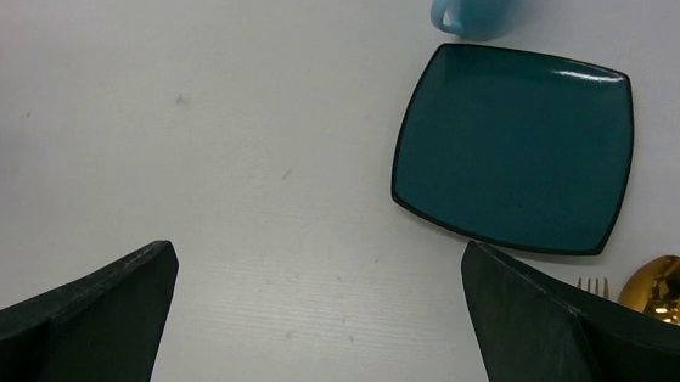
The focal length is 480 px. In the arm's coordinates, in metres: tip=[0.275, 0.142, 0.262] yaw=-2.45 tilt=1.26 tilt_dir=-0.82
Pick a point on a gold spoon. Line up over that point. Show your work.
Gold spoon: at (659, 285)
Where the gripper would land: (381, 333)
Error right in the picture: about 0.203 m
Error up in the picture: about 0.027 m
Picture right, in the arm's axes = (cos(yaw), sin(yaw)) = (cos(-2.45), sin(-2.45)) = (-0.770, -0.638)
Picture up, in the arm's axes = (-sin(yaw), cos(yaw)) = (0.638, -0.770)
Move = error right * picture right + error up * picture up = 0.203 * (-0.770, -0.638) + 0.027 * (0.638, -0.770) = (-0.139, -0.150) m
Goal = tip + move = (0.275, 0.142) + (-0.139, -0.150) = (0.136, -0.008) m
Distance to move = sqrt((-0.139)^2 + (-0.150)^2) = 0.205 m
Lined up already (within 0.02 m)? 0.205 >= 0.02, so no
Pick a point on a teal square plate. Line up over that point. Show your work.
Teal square plate: at (516, 144)
Where the gripper would land: (381, 333)
Error right in the picture: about 0.125 m
Error up in the picture: about 0.155 m
Picture right, in the arm's axes = (cos(yaw), sin(yaw)) = (cos(-2.45), sin(-2.45)) = (-0.770, -0.638)
Picture up, in the arm's axes = (-sin(yaw), cos(yaw)) = (0.638, -0.770)
Move = error right * picture right + error up * picture up = 0.125 * (-0.770, -0.638) + 0.155 * (0.638, -0.770) = (0.003, -0.199) m
Goal = tip + move = (0.275, 0.142) + (0.003, -0.199) = (0.278, -0.057) m
Distance to move = sqrt(0.003^2 + (-0.199)^2) = 0.199 m
Lined up already (within 0.02 m)? 0.199 >= 0.02, so no
